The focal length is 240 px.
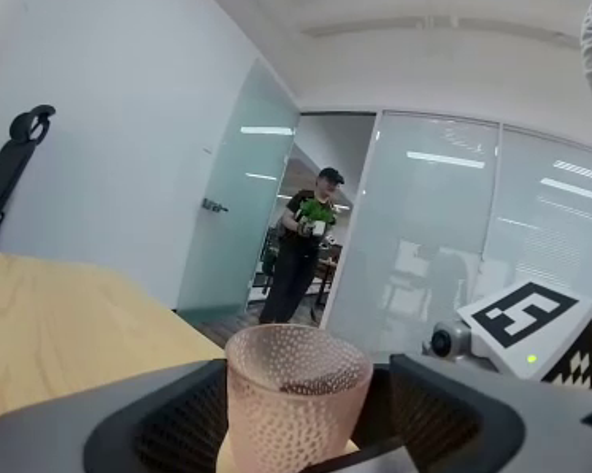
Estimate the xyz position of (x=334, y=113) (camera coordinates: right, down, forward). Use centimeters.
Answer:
(38.6, -127.2, 230.3)

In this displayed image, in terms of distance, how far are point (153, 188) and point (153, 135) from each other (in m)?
0.332

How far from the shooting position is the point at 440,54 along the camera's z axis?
1838 mm

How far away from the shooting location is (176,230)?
5.305ft

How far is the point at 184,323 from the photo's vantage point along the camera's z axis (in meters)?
0.348

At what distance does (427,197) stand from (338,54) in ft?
6.371

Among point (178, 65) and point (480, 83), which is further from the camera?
point (480, 83)

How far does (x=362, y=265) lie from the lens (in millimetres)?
1913

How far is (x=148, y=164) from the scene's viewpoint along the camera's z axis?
134.7cm

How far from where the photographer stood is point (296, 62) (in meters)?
2.450

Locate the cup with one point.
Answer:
(292, 403)

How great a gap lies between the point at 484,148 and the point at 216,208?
87.45 inches

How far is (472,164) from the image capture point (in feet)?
5.317

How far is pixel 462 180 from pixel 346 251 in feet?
3.659

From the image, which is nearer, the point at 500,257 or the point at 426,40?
the point at 500,257

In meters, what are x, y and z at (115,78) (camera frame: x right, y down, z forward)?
(-1.014, -0.892, 1.026)

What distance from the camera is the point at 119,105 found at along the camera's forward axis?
3.615ft

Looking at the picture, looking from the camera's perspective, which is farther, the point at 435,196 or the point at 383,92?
the point at 383,92
